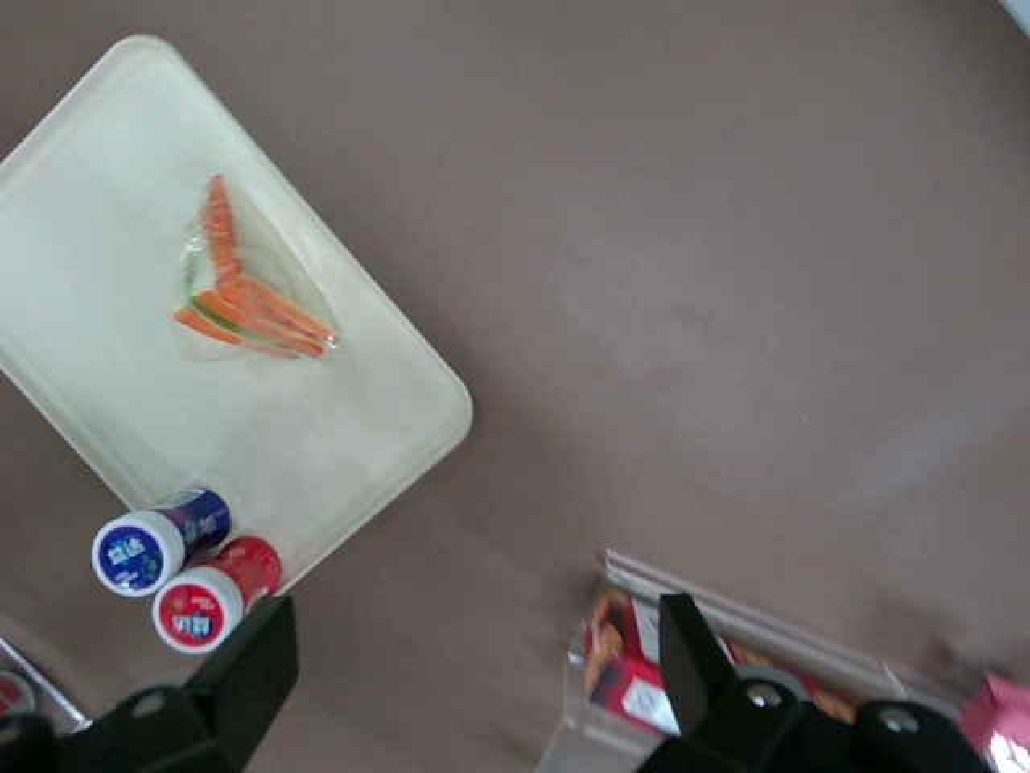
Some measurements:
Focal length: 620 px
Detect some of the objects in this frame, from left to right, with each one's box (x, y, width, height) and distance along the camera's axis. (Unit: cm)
1. white plastic tray: [0, 37, 472, 552], 46.4 cm
2. clear plastic bin: [0, 638, 90, 98], 51.1 cm
3. red and white bottle: [151, 536, 131, 118], 40.4 cm
4. clear plastic bin: [538, 551, 428, 222], 48.5 cm
5. red snack package: [586, 591, 93, 143], 36.5 cm

